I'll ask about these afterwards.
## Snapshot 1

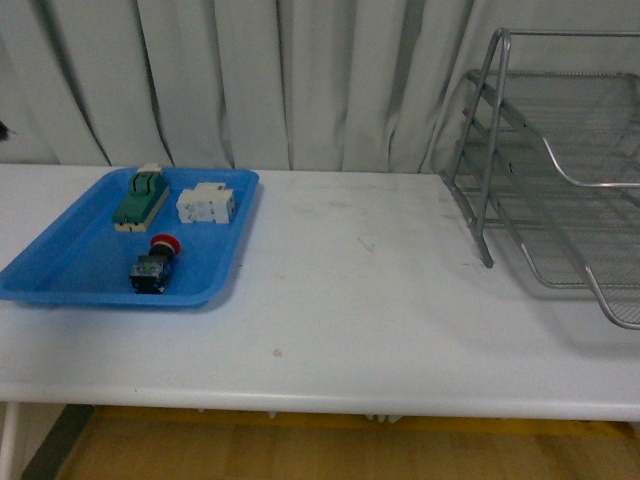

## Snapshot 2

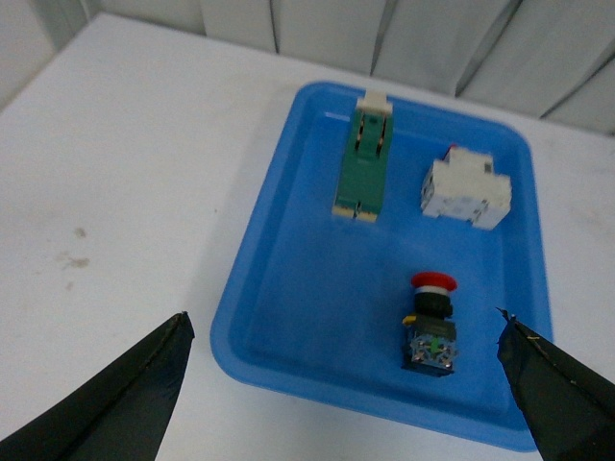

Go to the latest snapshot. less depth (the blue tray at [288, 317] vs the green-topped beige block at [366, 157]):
blue tray
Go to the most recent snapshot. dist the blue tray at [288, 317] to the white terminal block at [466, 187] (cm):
20.3
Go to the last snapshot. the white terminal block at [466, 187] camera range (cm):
35.8
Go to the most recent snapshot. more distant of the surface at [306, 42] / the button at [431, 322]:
surface at [306, 42]
